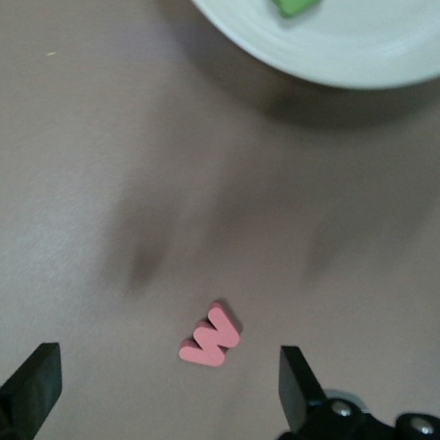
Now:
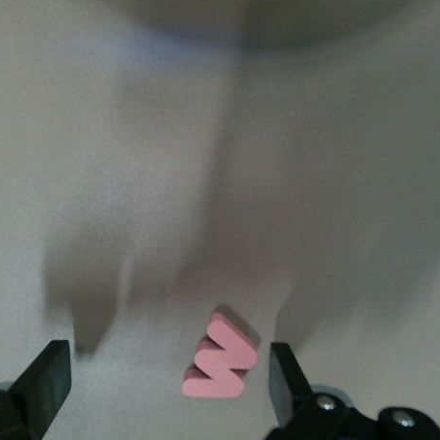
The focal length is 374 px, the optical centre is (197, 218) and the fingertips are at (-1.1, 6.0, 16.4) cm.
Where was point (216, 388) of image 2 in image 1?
[204, 357]
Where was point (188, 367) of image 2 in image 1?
[186, 338]
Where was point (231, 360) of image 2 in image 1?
[220, 338]
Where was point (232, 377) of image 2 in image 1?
[217, 351]
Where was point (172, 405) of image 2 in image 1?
[167, 363]
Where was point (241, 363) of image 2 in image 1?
[226, 342]
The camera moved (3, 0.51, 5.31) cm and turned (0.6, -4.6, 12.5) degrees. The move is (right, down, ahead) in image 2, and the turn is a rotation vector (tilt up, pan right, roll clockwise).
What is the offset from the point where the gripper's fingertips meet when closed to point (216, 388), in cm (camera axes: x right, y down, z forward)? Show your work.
Same point in image 1: (204, 357)
Lens distortion: small
Corrected for the turn = (204, 357) rotated by (-0.6, 4.6, -12.5) degrees = (265, 354)
Parallax in x = 265 - 216 = 49 px
Pixels from centre = 265 - 197 = 68 px
Depth = (focal length · move right - pixels from centre · move ahead) / parallax = (374 · 3 - 68 · 5.31) / 49 = (1122 - 361.08) / 49 = 760.92 / 49 = 15.5 cm
Right of the camera = (x - centre x) · depth / focal length = (216 - 197) · 15.5 / 374 = 0.8 cm
Down from the camera = (y - centre y) · depth / focal length = (388 - 218) · 15.5 / 374 = 7.0 cm
From the fingertips = (right, down, depth) - fingertips = (0.8, 7.0, 15.5) - (-1.1, 6.0, 16.4) = (1.9, 1.0, -0.9) cm
Between the fingers? maybe
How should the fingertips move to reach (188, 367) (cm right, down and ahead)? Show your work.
Same point in image 1: (186, 338)
Lens distortion: small
Corrected for the turn = (186, 338) rotated by (-0.6, 4.6, -12.5) degrees = (243, 339)
Parallax in x = 243 - 188 = 55 px
Pixels from centre = 243 - 197 = 46 px
Depth = (focal length · move right - pixels from centre · move ahead) / parallax = (374 · 3 - 46 · 5.31) / 55 = (1122 - 244.26) / 55 = 877.74 / 55 = 16.0 cm
Right of the camera = (x - centre x) · depth / focal length = (188 - 197) · 16.0 / 374 = -0.4 cm
Down from the camera = (y - centre y) · depth / focal length = (367 - 218) · 16.0 / 374 = 6.4 cm
From the fingertips = (right, down, depth) - fingertips = (-0.4, 6.4, 16.0) - (-1.1, 6.0, 16.4) = (0.7, 0.4, -0.4) cm
Between the fingers? yes
